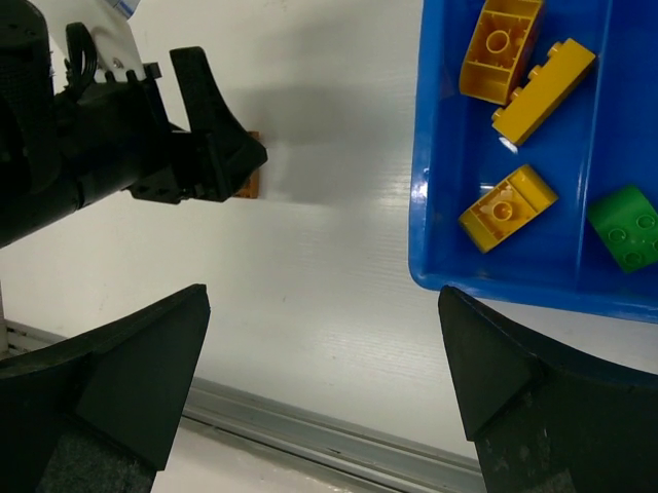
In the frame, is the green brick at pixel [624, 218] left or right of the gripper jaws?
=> right
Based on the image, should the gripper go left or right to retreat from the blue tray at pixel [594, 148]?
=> left
